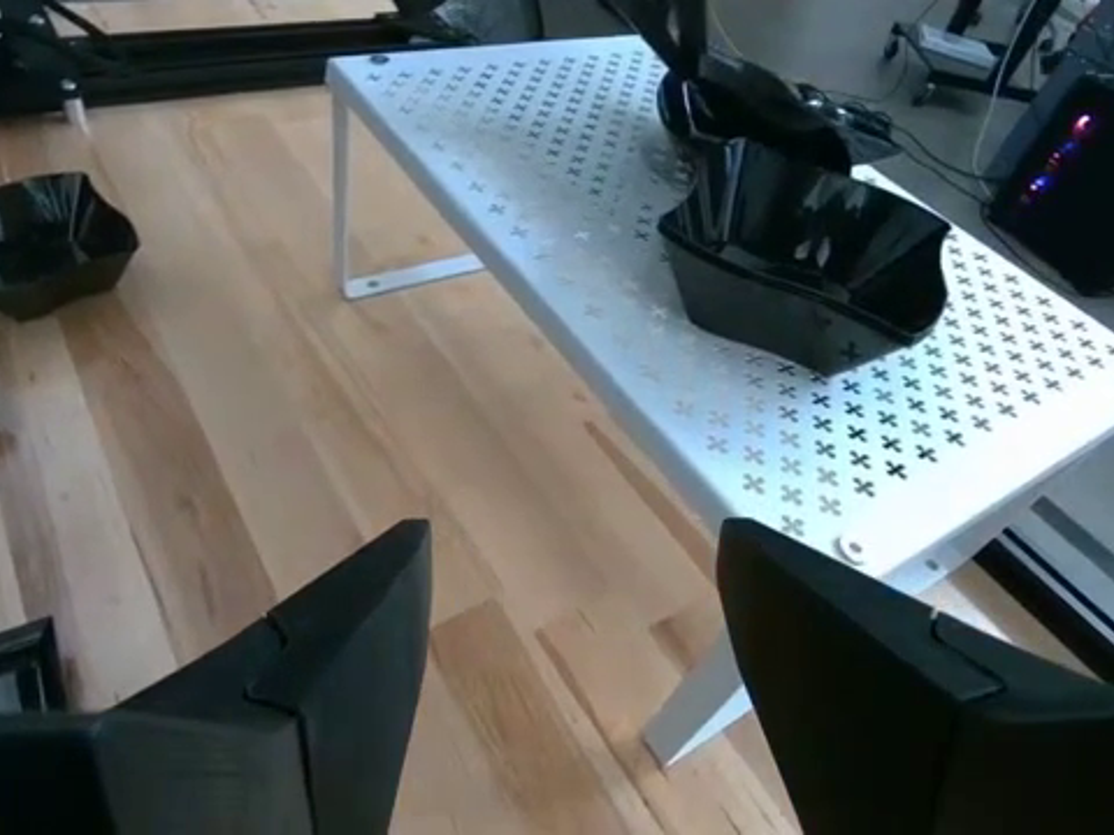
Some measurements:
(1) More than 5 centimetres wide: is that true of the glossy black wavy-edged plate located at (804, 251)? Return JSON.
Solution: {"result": true}
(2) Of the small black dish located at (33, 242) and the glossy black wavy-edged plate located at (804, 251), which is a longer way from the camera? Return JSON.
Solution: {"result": "small black dish"}
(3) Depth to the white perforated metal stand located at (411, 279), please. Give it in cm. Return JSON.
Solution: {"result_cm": 47.1}
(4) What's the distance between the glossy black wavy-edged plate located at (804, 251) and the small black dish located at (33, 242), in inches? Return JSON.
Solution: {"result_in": 16.0}
